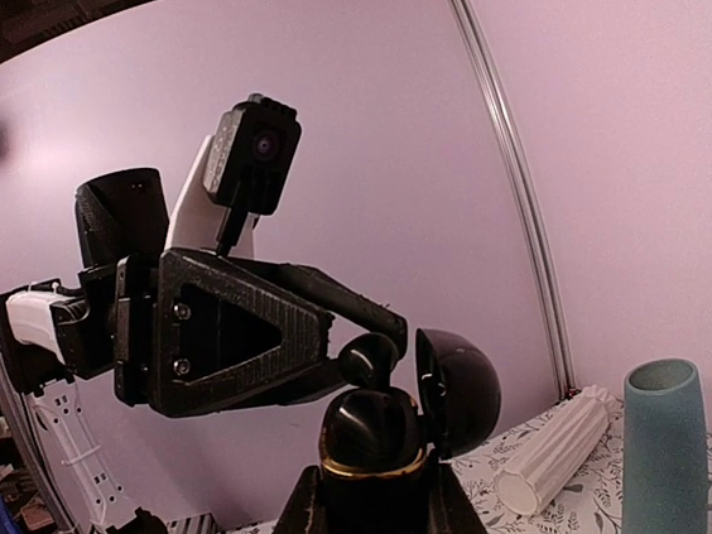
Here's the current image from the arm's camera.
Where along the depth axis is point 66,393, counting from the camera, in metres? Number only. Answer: 0.425
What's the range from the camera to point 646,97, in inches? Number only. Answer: 17.3
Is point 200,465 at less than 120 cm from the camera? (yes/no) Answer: yes
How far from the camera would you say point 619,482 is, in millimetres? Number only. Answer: 444
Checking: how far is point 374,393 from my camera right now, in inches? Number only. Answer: 3.4
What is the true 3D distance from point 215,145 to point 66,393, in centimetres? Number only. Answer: 42.4
